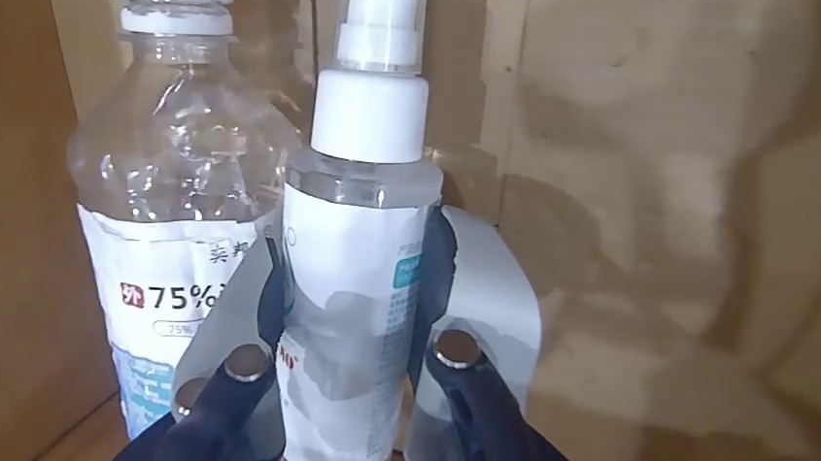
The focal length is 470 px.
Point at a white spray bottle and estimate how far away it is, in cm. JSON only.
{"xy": [359, 193], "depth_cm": 9.5}
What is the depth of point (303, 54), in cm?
14.2
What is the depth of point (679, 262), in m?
0.124
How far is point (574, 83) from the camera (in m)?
0.117
